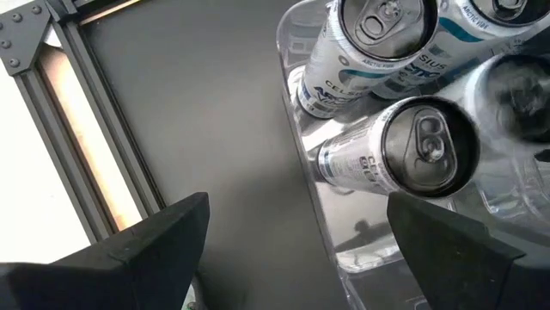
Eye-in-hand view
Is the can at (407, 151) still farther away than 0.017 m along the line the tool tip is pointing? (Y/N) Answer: Y
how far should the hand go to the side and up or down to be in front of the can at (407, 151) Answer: right 0.058 m; up 0.009 m
